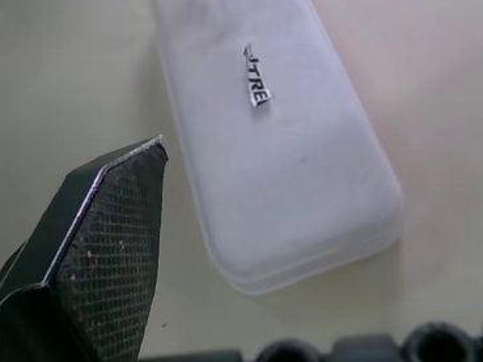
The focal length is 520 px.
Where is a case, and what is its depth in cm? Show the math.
Location: (272, 116)
Opposite edges: (180, 141), (350, 84)
Size in the image = sqrt((350 - 180)**2 + (141 - 84)**2) = 179 px
True size ~ 9.0 cm
Depth = focal length * true size / size in the image = 520 * 9.0 / 179 = 26.1 cm
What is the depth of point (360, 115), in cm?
25.5
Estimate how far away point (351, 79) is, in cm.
28.7
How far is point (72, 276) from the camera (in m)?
0.06
